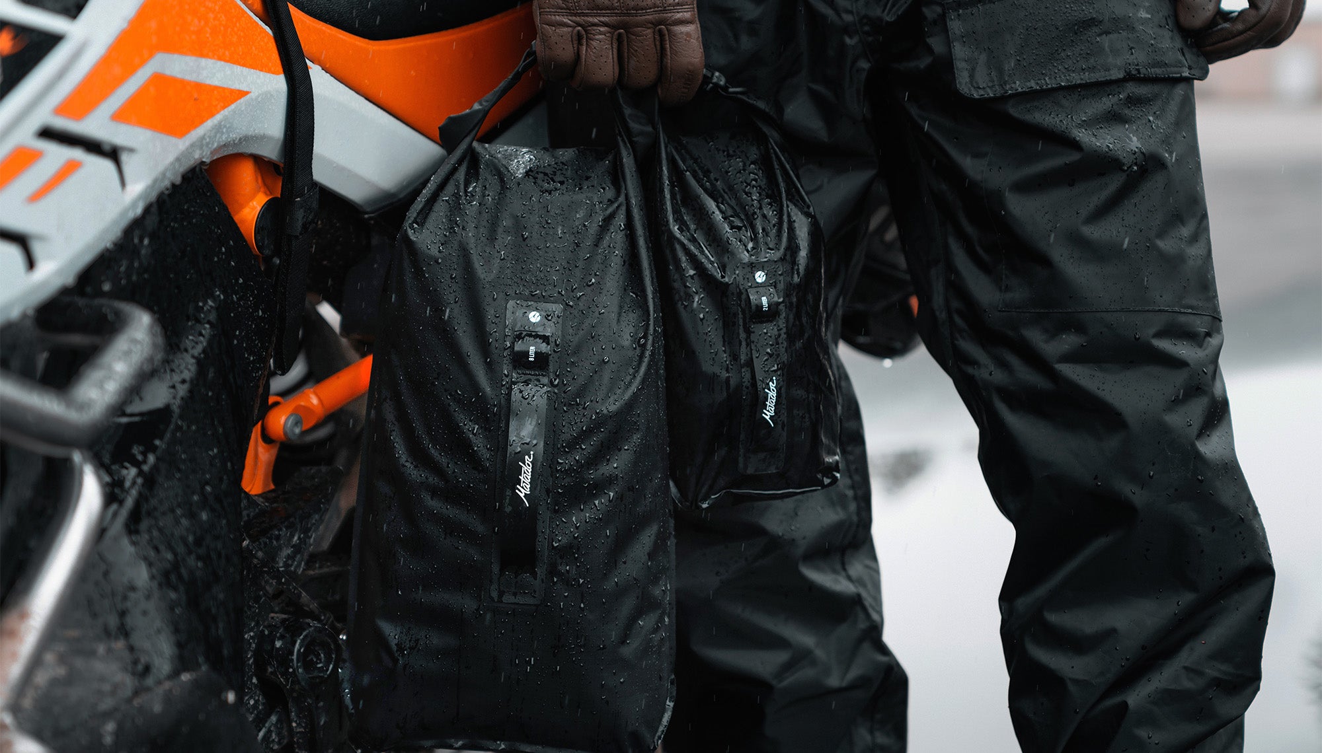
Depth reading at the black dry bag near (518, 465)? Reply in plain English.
1069 mm from the camera.

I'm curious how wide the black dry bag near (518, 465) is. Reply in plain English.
The black dry bag near (518, 465): about 184 mm.

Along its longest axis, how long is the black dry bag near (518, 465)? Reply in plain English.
Approximately 430 mm.

